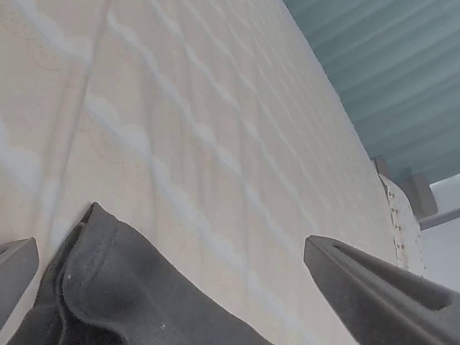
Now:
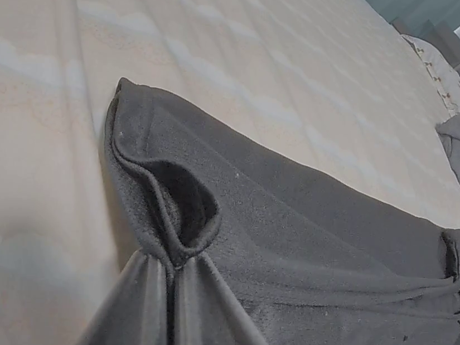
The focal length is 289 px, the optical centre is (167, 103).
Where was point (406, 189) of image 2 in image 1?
[323, 344]
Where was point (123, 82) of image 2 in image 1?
[94, 208]
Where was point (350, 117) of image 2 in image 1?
[295, 266]
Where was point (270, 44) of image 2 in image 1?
[249, 178]
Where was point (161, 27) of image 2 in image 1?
[154, 144]
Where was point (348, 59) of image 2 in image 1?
[316, 202]
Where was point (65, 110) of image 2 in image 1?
[34, 216]
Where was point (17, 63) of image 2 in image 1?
[6, 152]
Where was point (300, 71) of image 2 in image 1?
[266, 211]
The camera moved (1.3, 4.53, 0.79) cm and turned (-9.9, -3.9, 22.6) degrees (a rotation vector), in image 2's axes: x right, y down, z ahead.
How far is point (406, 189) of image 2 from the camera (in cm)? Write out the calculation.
In image 1: (323, 344)
Lens distortion: too large to triangulate
Estimated depth ≈ 27.4 cm
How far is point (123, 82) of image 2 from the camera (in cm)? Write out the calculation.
In image 1: (94, 208)
Lens distortion: too large to triangulate
Estimated depth ≈ 14.7 cm
